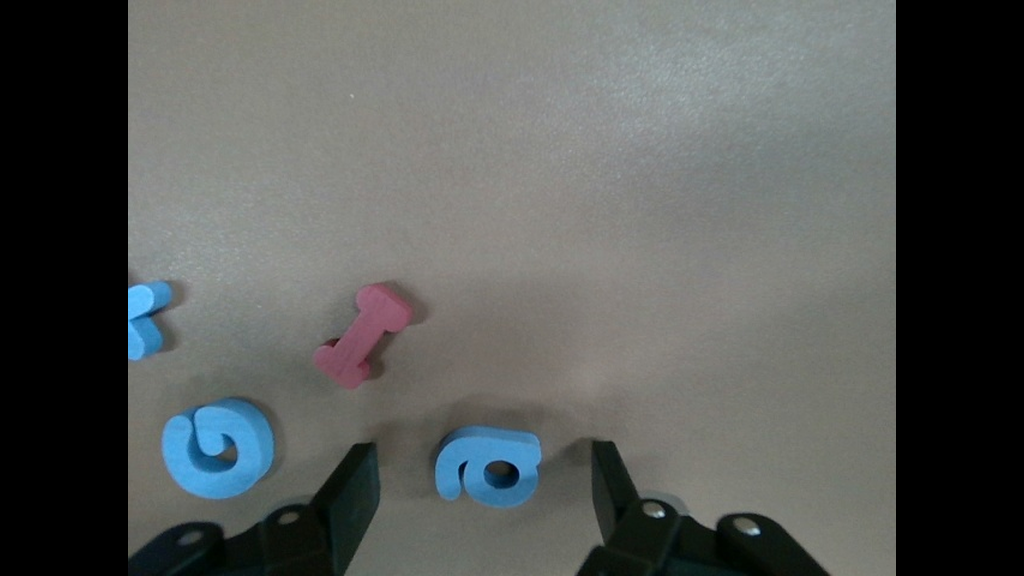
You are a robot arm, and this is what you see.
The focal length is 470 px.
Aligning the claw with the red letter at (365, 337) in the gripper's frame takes 1 in to the left and 2 in up.
